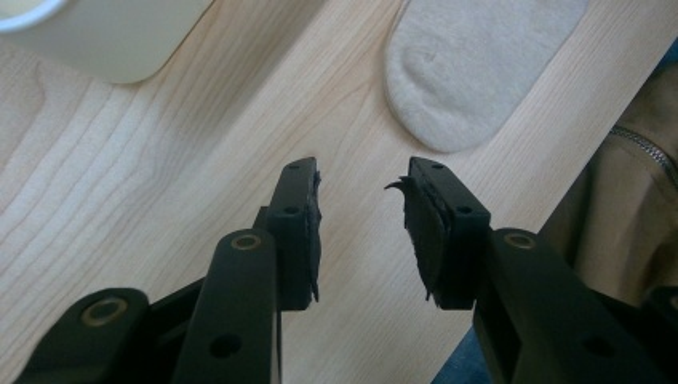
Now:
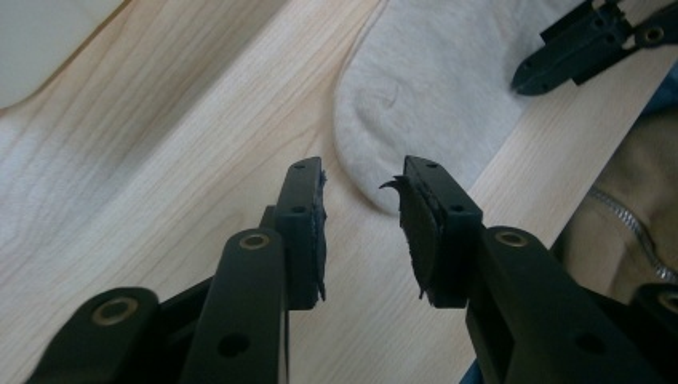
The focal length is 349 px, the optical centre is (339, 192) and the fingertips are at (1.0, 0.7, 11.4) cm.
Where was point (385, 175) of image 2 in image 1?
[429, 119]
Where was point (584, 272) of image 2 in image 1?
[611, 202]
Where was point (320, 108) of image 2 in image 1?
[372, 65]
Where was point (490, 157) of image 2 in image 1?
[519, 98]
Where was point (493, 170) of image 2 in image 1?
[523, 110]
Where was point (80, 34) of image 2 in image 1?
[191, 20]
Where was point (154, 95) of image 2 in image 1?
[243, 63]
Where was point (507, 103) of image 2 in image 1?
[535, 52]
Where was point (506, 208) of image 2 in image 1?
[534, 144]
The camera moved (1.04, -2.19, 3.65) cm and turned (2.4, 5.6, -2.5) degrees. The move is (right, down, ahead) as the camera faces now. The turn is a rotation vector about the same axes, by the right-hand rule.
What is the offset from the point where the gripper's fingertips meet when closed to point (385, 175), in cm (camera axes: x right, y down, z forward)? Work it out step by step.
In image 1: (429, 119)
Lens distortion: small
Without the rotation = (429, 119) rotated by (-2.4, -5.6, 2.5) degrees = (396, 139)
Parallax in y = 139 − 175 = -36 px
Pixels from centre = 139 − 192 = -53 px
Depth = (focal length × move down − pixels from centre × move ahead) ÷ parallax = (349 × (-2.19) − (-53) × 3.65) ÷ (-36) = (-764.31 − (-193.45)) ÷ (-36) = -570.86 ÷ (-36) = 15.9 cm
Right of the camera = (x − centre x) × depth ÷ focal length = (385 − 339) × 15.9 ÷ 349 = 2.1 cm
Down from the camera = (y − centre y) × depth ÷ focal length = (175 − 192) × 15.9 ÷ 349 = -0.8 cm
Offset = (right, down, depth) − fingertips = (2.1, -0.8, 15.9) − (1.0, 0.7, 11.4) = (1.1, -1.5, 4.5) cm
Between the fingers? no
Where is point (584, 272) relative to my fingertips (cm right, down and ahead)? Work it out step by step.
In image 1: (611, 202)
Lens distortion: small
Without the rotation = (611, 202) rotated by (-2.4, -5.6, 2.5) degrees = (560, 226)
Parallax in y = 226 − 272 = -46 px
Pixels from centre = 226 − 192 = 34 px
Depth = (focal length × move down − pixels from centre × move ahead) ÷ parallax = (349 × (-2.19) − 34 × 3.65) ÷ (-46) = (-764.31 − 124.1) ÷ (-46) = -888.41 ÷ (-46) = 19.3 cm
Right of the camera ≈ 13.8 cm
Down from the camera ≈ 4.5 cm
Offset = (right, down, depth) − fingertips = (13.8, 4.5, 19.3) − (1.0, 0.7, 11.4) = (12.8, 3.8, 7.9) cm
Between the fingers? no
